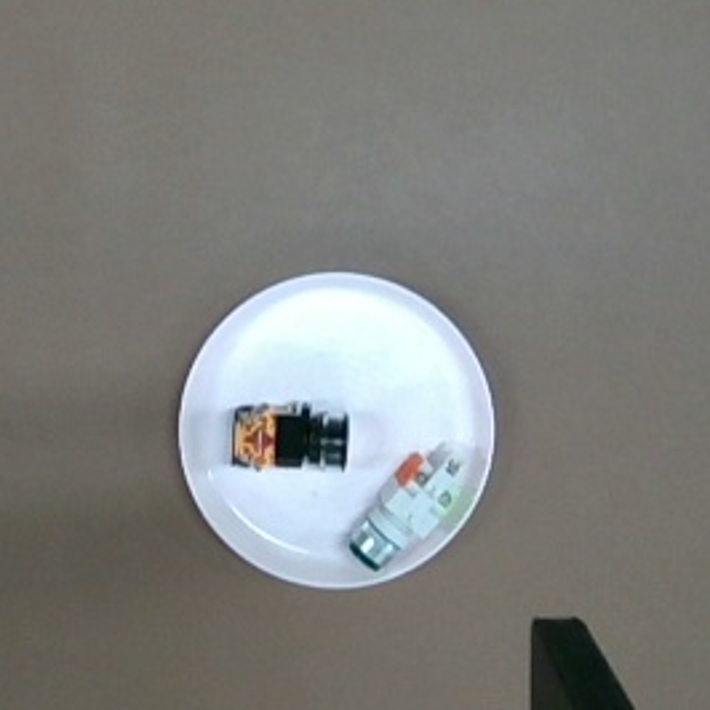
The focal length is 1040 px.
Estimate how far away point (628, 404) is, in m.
0.619
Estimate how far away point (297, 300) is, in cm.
61.4
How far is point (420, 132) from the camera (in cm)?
62.0
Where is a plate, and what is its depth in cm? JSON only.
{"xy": [337, 342], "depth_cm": 61.6}
